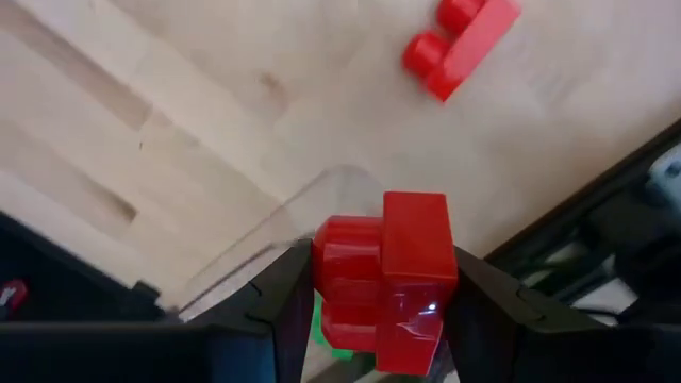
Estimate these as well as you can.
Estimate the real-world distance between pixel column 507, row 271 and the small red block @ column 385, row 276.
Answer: Estimated: 24.1 cm.
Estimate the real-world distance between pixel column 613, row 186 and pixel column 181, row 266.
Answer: Estimated: 36.2 cm.
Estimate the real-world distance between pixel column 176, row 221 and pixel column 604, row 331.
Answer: Estimated: 31.9 cm.
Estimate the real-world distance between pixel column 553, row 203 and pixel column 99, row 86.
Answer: Estimated: 35.9 cm.
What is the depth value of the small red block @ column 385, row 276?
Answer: Close to 8.3 cm.
